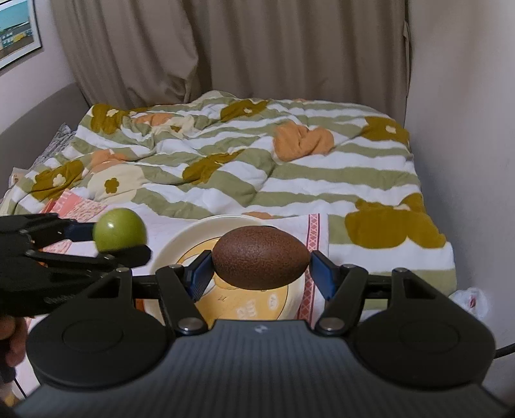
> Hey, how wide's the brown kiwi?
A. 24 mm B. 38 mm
B. 38 mm
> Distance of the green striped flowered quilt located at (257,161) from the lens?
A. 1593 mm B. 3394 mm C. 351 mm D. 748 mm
D. 748 mm
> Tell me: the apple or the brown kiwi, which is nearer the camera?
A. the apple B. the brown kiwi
B. the brown kiwi
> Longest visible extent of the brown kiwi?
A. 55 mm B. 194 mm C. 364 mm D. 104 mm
A. 55 mm
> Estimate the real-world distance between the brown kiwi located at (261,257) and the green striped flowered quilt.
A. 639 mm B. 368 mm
A. 639 mm
